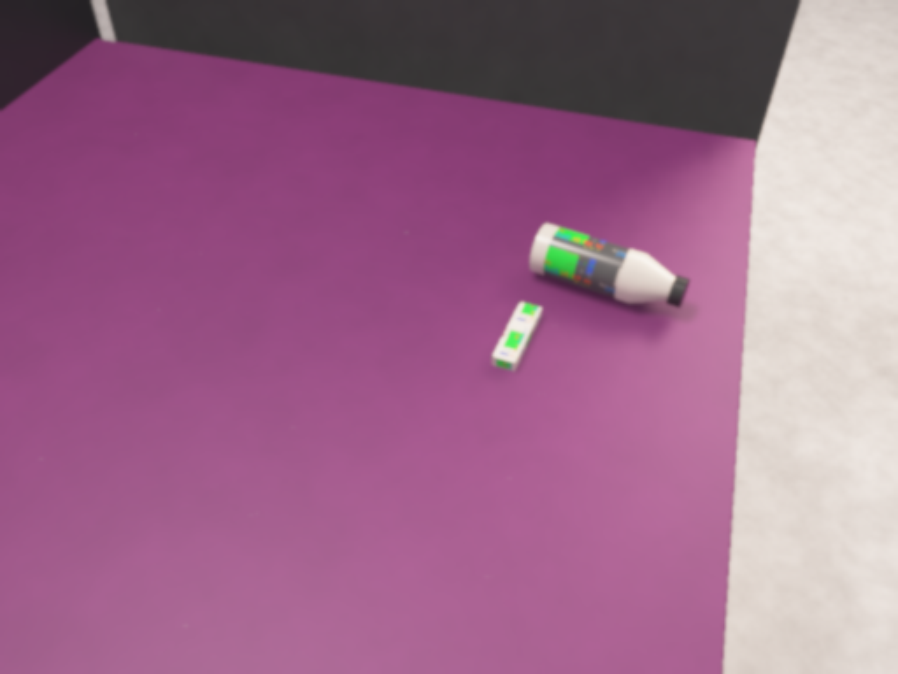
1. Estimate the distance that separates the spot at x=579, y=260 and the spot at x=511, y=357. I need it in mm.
132
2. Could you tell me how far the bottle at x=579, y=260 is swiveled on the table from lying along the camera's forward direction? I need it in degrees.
64
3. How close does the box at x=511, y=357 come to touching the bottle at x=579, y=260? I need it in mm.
46
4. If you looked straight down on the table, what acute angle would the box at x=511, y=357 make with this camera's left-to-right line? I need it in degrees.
68
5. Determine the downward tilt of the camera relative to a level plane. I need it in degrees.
44
